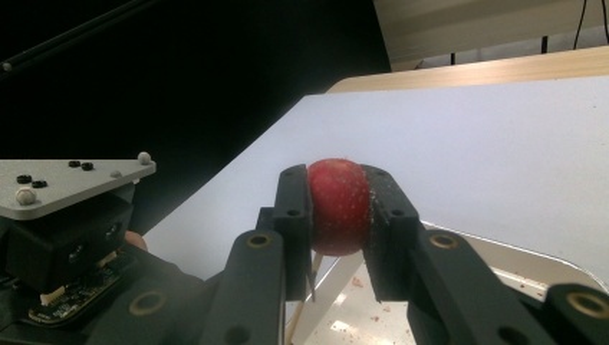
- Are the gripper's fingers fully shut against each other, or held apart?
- Held apart, partly open
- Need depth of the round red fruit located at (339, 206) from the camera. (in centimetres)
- 8.8 centimeters
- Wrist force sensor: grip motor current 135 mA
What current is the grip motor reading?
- The grip motor current is 135 mA.
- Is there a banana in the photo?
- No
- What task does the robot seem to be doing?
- Picking up and moving an object
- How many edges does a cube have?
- A cube has 12 edges.
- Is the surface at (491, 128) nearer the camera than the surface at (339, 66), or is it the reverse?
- The surface at (491, 128)
